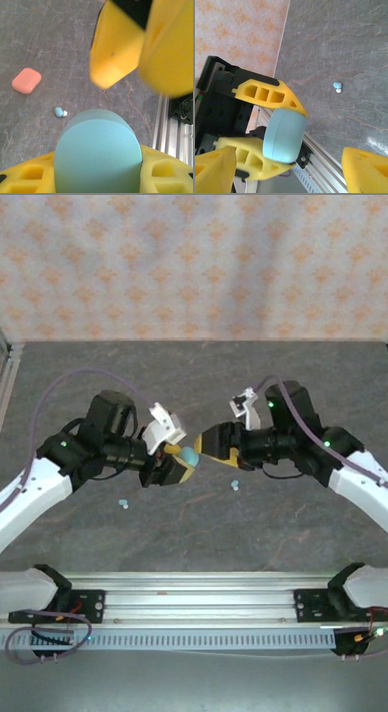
- the case seen at 284,134 z distance from camera (cm): 11
